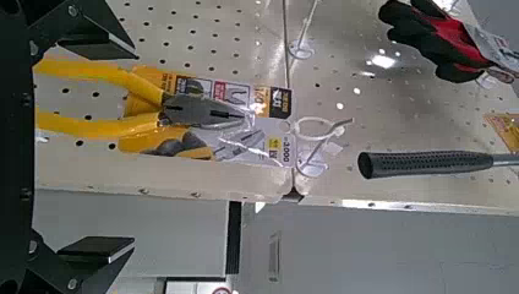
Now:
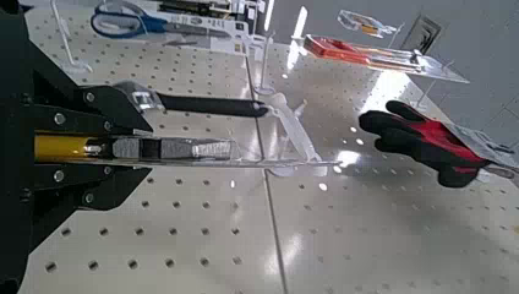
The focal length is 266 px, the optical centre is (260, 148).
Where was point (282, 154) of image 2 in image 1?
[303, 38]
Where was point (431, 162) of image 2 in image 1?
[433, 54]
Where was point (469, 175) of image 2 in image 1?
[469, 75]
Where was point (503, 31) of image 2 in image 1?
out of view
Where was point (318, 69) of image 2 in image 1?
out of view
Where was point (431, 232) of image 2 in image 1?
[419, 119]
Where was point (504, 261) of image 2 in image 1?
[472, 147]
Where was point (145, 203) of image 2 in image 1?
[186, 64]
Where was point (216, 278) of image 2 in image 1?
hidden
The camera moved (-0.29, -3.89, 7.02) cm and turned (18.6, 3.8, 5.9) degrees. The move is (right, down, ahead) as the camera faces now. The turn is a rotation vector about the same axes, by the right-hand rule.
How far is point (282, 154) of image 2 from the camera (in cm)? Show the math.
In image 1: (303, 38)
Lens distortion: small
Without the rotation = (303, 38) rotated by (-18.6, -3.8, -5.9) degrees = (276, 128)
Shift in y = 128 - 154 = -26 px
Pixels from centre = 128 - 148 = -20 px
Depth = (focal length · move down - pixels from centre · move ahead) / shift = (266 · (-3.89) - (-20) · 7.02) / (-26) = (-1034.74 - (-140.4)) / (-26) = -894.34 / (-26) = 34.4 cm
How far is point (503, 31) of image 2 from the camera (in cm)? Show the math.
In image 1: out of view, so can't triangulate
Depth ≈ 129.9 cm
